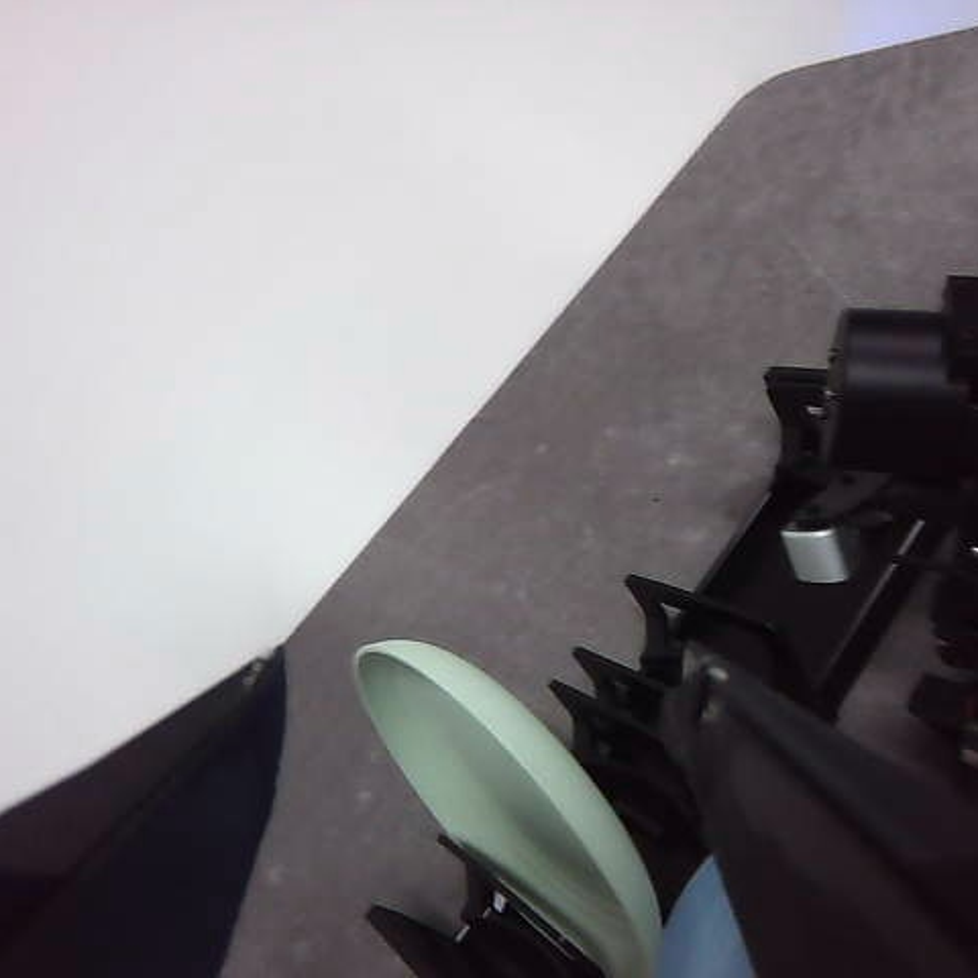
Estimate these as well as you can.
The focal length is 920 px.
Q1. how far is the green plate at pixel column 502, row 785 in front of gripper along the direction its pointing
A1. 30 centimeters

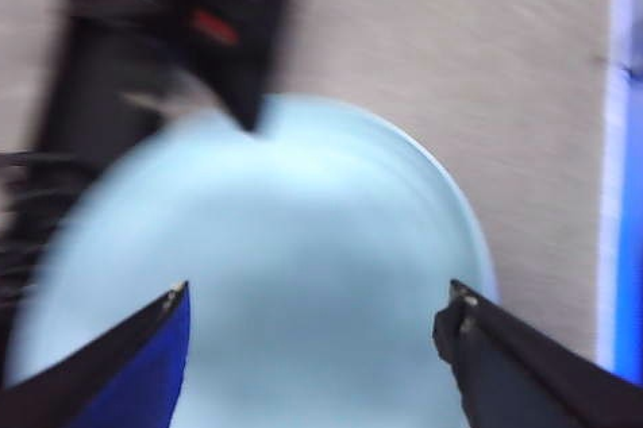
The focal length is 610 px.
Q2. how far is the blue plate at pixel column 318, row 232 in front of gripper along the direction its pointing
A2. 14 centimeters

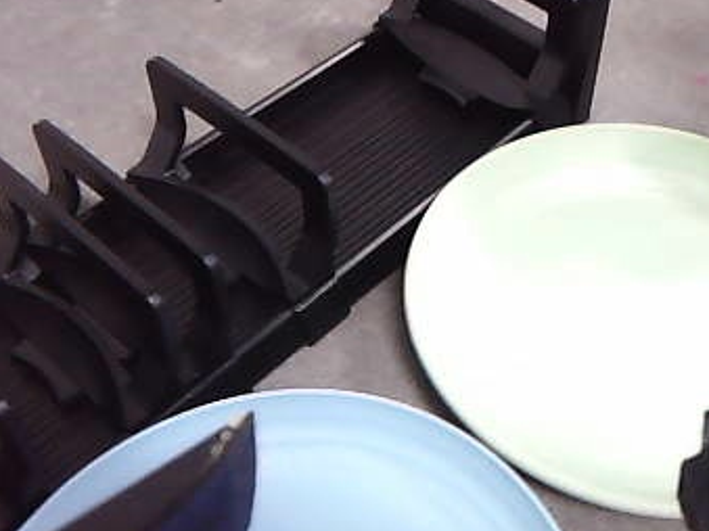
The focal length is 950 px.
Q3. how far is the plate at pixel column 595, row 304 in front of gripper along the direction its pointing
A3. 26 centimeters

